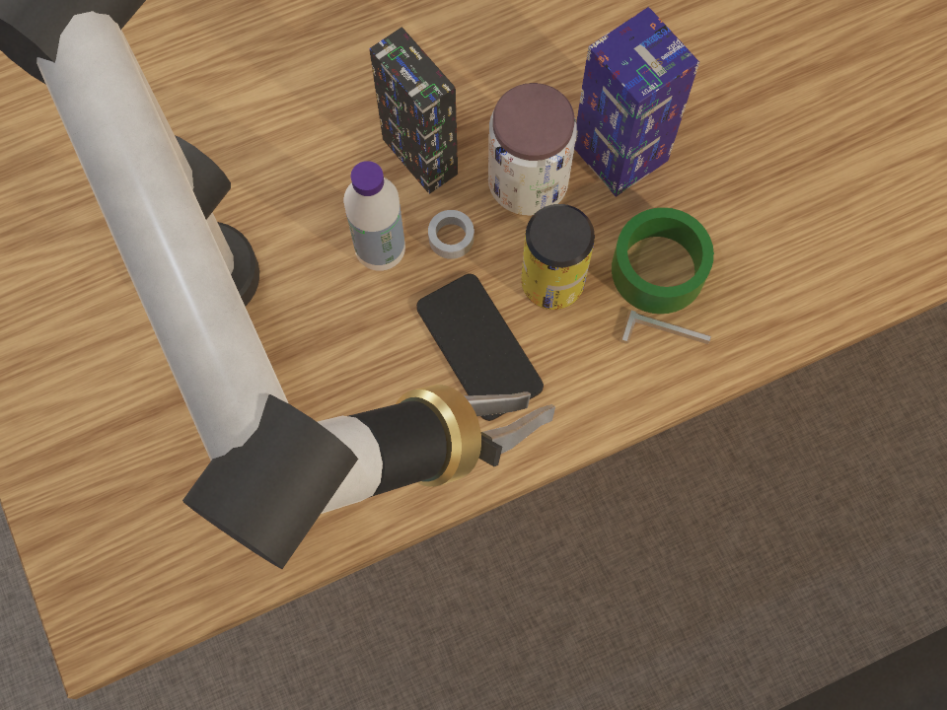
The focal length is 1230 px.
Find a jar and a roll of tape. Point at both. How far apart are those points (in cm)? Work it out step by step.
Jar: at (531, 148), depth: about 118.2 cm
Roll of tape: at (449, 220), depth: about 129.6 cm
Gap across the image: about 9.9 cm
Depth gap = 129.6 - 118.2 = 11.4 cm
Straight-line distance = sqrt(gap across the image^2 + depth gap^2) = sqrt(9.9^2 + 11.4^2) = 15.1 cm
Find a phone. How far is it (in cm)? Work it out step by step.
Location: (477, 341)
Edge pixels: (450, 364), (509, 328)
Span in the image = sqrt((509 - 450)^2 + (364 - 328)^2) = 69 px
True span: about 7.1 cm
Depth = focal length * true span / span in the image = 1230 * 7.1 / 69 = 126.6 cm
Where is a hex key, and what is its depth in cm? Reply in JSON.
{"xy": [659, 325], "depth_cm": 126.1}
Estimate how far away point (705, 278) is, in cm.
123.4
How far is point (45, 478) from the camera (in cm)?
121.9
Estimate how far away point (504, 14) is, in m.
1.388
